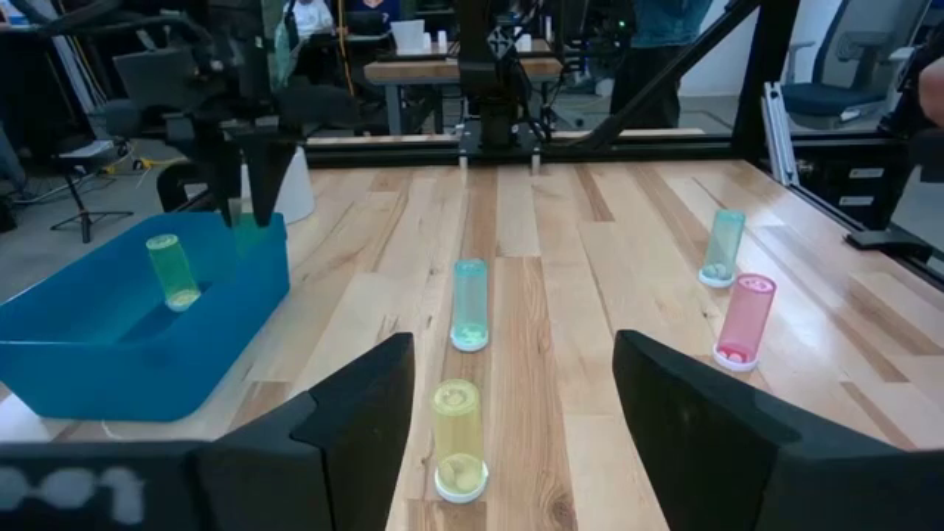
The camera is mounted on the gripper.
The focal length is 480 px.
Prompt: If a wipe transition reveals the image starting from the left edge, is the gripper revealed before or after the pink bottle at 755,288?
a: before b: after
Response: a

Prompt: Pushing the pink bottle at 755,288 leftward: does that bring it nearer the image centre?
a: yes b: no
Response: a

